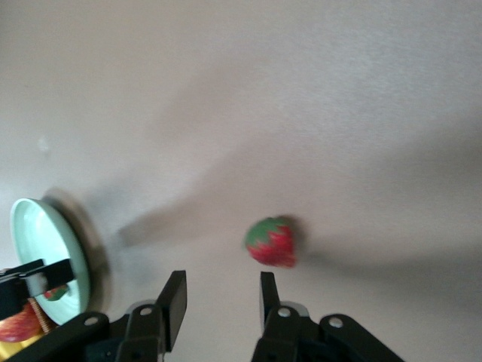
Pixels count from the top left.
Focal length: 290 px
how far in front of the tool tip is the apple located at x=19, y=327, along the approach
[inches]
9.6 inches.
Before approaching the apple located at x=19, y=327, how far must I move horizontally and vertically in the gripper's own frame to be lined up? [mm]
314 millimeters to the left, then 182 millimeters down.
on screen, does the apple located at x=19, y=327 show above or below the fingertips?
Below.
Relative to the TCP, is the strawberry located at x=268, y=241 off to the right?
Yes.
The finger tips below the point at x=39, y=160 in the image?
Yes.
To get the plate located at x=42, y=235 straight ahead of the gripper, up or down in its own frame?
Down.
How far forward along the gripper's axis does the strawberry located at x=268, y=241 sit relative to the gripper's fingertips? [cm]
3.3 centimeters.
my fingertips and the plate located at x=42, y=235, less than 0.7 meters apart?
Yes.
